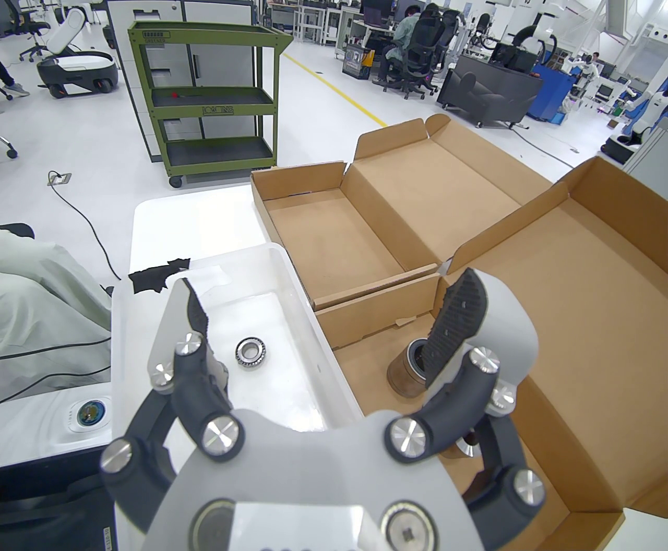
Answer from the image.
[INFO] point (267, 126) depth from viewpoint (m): 1.70
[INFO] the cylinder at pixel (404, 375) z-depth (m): 0.28
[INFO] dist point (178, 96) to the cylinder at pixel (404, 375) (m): 1.69
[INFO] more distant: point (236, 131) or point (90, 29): point (90, 29)
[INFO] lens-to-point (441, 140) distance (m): 0.55
